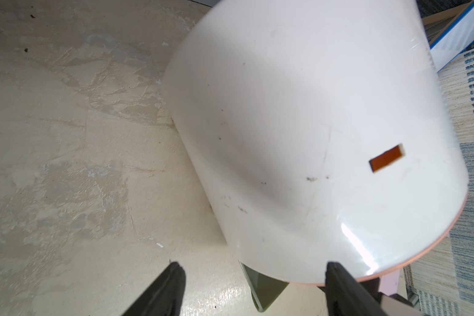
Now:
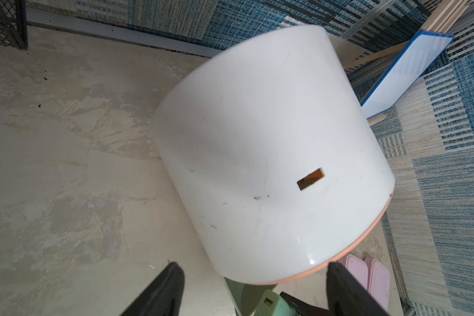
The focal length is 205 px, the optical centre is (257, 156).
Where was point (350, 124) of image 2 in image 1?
[434, 89]
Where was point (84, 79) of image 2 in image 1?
[80, 22]
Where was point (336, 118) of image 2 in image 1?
[421, 78]
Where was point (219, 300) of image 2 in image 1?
[230, 282]
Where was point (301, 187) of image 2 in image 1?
[374, 168]
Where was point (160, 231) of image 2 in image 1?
[170, 207]
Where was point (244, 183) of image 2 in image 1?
[295, 158]
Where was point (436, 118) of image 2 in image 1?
[472, 102]
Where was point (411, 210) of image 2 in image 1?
hidden
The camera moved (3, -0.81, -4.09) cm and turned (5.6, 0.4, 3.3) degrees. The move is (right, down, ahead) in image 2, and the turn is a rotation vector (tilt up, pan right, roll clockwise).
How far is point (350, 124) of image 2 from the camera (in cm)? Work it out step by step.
In image 1: (434, 89)
Lens distortion: small
Without the rotation = (434, 89) rotated by (-5.6, -0.4, -3.3) degrees = (423, 101)
Shift in x = 423 − 350 = 73 px
Pixels from centre = 423 − 257 = 166 px
Depth = (focal length × move right − pixels from centre × move ahead) / shift = (205 × 3 − 166 × (-4.09)) / 73 = (615 − (-678.94)) / 73 = 1293.94 / 73 = 17.7 cm
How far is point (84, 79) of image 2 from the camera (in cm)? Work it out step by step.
In image 1: (80, 22)
Lens distortion: small, but non-square pixels can throw off triangulation
Depth ≈ 28.7 cm
